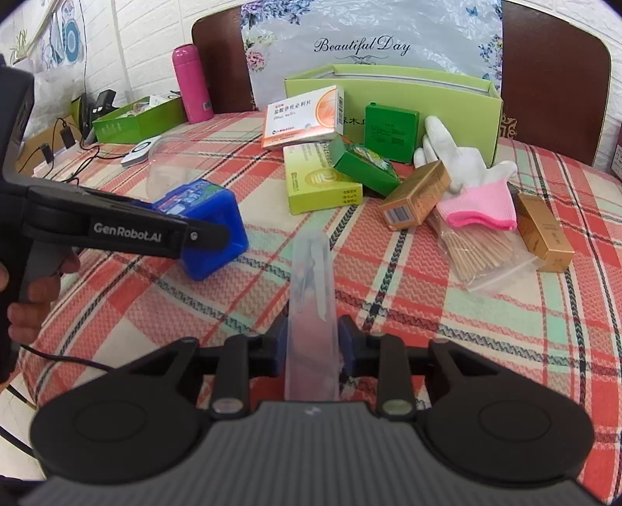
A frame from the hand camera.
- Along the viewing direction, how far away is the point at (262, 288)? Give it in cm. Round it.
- Roughly 19 centimetres.
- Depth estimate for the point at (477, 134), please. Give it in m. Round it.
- Roughly 0.27 metres.
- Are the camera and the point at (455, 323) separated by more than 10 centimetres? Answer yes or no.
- Yes.
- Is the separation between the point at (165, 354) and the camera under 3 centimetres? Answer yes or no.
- No.
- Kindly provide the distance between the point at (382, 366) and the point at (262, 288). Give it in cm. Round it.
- Roughly 13 centimetres.
